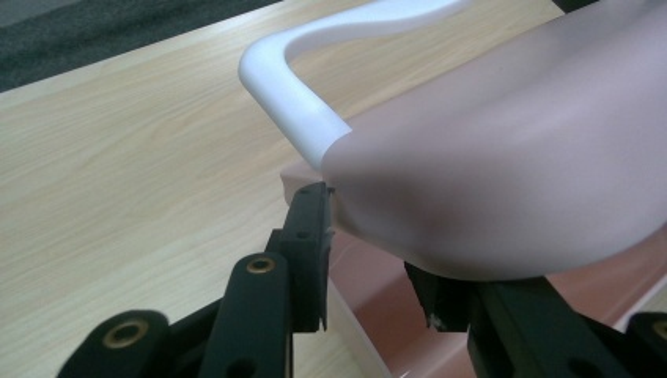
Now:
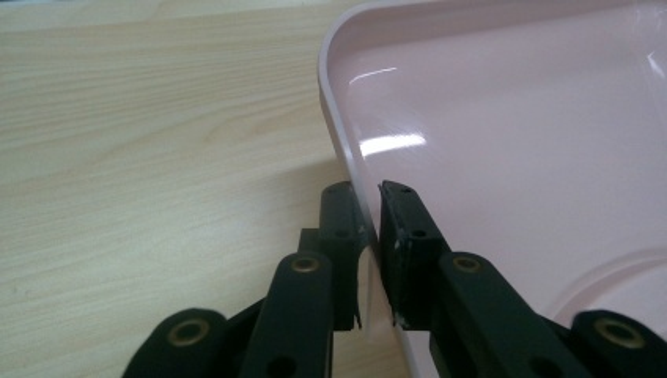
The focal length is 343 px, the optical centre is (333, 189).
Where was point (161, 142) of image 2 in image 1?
[122, 146]
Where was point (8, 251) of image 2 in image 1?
[39, 232]
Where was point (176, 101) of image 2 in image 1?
[127, 120]
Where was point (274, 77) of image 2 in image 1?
[188, 89]
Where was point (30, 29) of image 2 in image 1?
[23, 102]
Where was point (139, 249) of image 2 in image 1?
[123, 212]
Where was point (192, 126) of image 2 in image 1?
[141, 132]
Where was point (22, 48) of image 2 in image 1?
[21, 114]
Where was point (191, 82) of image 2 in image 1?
[134, 106]
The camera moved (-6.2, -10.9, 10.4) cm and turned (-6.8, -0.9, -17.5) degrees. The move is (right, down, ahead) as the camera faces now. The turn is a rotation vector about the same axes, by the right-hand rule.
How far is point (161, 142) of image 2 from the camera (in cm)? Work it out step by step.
In image 1: (122, 146)
Lens distortion: small
Corrected for the turn = (122, 146) rotated by (6.8, 0.9, 17.5) degrees = (152, 42)
Parallax in y = 42 − 142 = -100 px
Pixels from centre = 42 − 189 = -147 px
Depth = (focal length × move down − pixels from centre × move ahead) / parallax = (343 × (-10.9) − (-147) × 10.4) / (-100) = (-3738.7 − (-1528.8)) / (-100) = -2209.9 / (-100) = 22.1 cm
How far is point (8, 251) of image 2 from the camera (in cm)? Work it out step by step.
In image 1: (39, 232)
Lens distortion: small
Corrected for the turn = (39, 232) rotated by (6.8, 0.9, 17.5) degrees = (53, 103)
Parallax in y = 103 − 251 = -148 px
Pixels from centre = 103 − 189 = -86 px
Depth = (focal length × move down − pixels from centre × move ahead) / parallax = (343 × (-10.9) − (-86) × 10.4) / (-148) = (-3738.7 − (-894.4)) / (-148) = -2844.3 / (-148) = 19.2 cm
